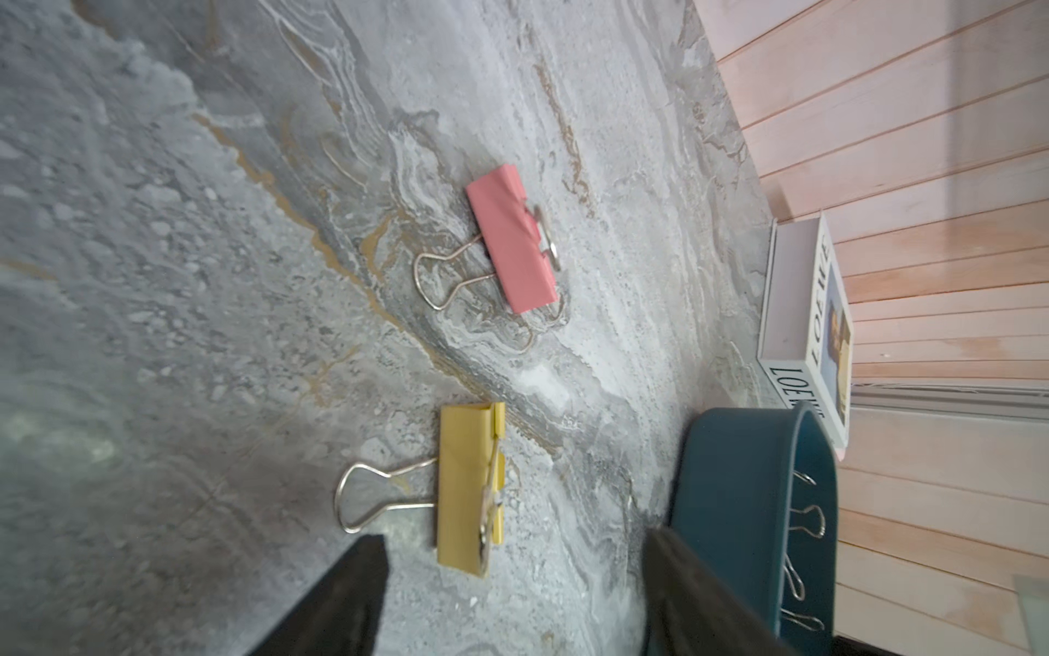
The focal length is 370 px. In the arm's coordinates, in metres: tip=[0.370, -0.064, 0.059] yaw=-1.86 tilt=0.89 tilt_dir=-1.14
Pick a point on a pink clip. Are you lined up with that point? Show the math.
Pink clip: at (497, 197)
Going straight down, the gripper lands at: (442, 505)
Gap right in the image ≈ 0.017 m
Gap up in the image ≈ 0.099 m
Image right, in the arm's axes = (cos(yaw), sin(yaw)) = (cos(-1.86), sin(-1.86)) = (-0.285, -0.958)
Image up, in the arm's axes = (-sin(yaw), cos(yaw)) = (0.958, -0.285)
Move = gap right × image right + gap up × image up = 0.017 × (-0.285, -0.958) + 0.099 × (0.958, -0.285) = (0.090, -0.045) m
Goal = tip + move = (0.370, -0.064) + (0.090, -0.045) = (0.460, -0.109) m
Length of the move = √(0.090² + (-0.045)²) = 0.101 m
Lined up (within 0.02 m)? 0.101 ≥ 0.02, so no
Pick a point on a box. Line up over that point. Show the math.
Box: at (806, 320)
Going straight down, the gripper lands at: (442, 505)
Gap right in the image ≈ 0.381 m
Gap up in the image ≈ 0.081 m
Image right, in the arm's axes = (cos(yaw), sin(yaw)) = (cos(-1.86), sin(-1.86)) = (-0.285, -0.958)
Image up, in the arm's axes = (-sin(yaw), cos(yaw)) = (0.958, -0.285)
Move = gap right × image right + gap up × image up = 0.381 × (-0.285, -0.958) + 0.081 × (0.958, -0.285) = (-0.031, -0.388) m
Goal = tip + move = (0.370, -0.064) + (-0.031, -0.388) = (0.339, -0.452) m
Length of the move = √((-0.031)² + (-0.388)²) = 0.389 m
Already lined up (within 0.02 m)? 0.389 ≥ 0.02, so no
